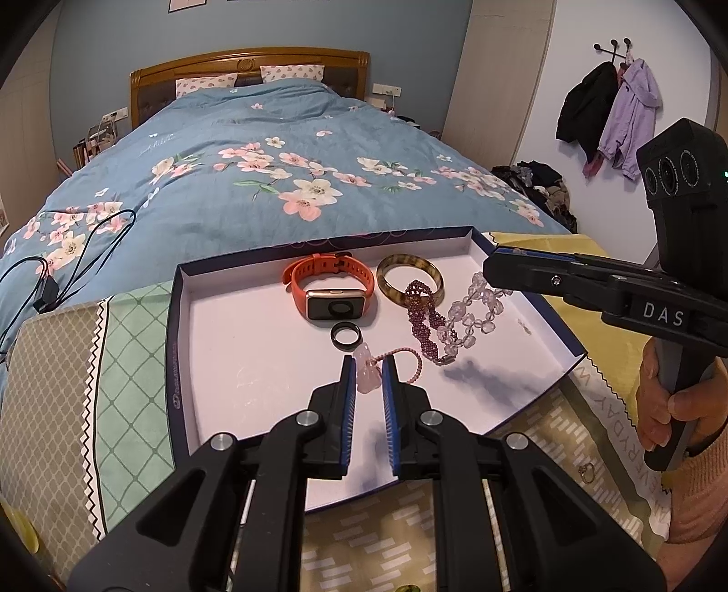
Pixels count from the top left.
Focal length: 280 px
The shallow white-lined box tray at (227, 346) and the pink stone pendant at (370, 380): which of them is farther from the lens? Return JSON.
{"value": "shallow white-lined box tray"}
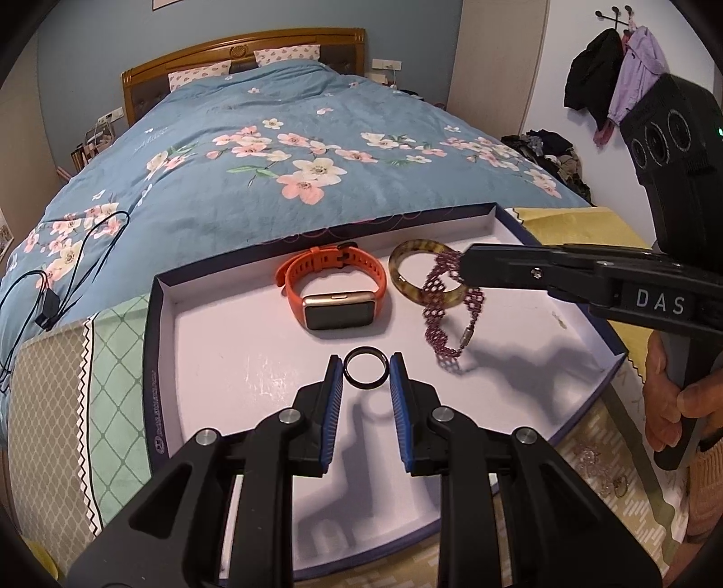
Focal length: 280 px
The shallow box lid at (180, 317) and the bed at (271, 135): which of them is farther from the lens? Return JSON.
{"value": "bed"}
